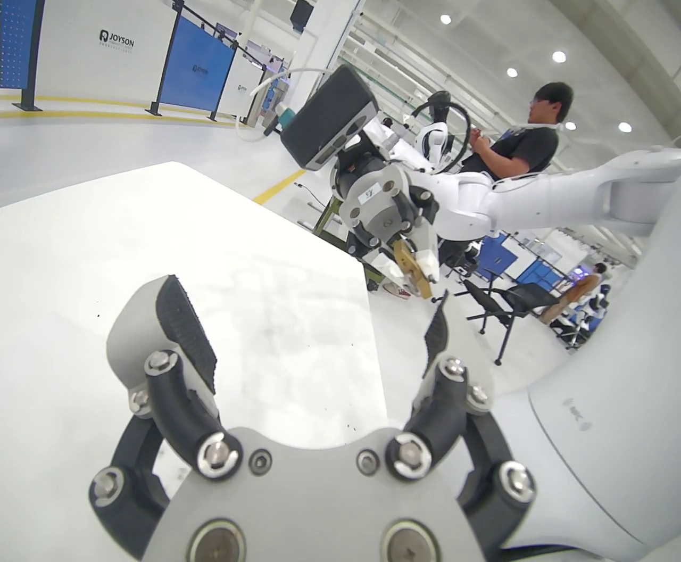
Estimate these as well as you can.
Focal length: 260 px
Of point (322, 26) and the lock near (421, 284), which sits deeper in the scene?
Looks like point (322, 26).

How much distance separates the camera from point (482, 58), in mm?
Depth: 4113 mm.

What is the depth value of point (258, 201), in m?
About 2.449 m.

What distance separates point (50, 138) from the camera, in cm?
Around 147.0 cm.

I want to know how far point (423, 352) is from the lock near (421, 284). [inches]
72.4 in or so.

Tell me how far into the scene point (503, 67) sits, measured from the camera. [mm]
Roughly 4015 mm.

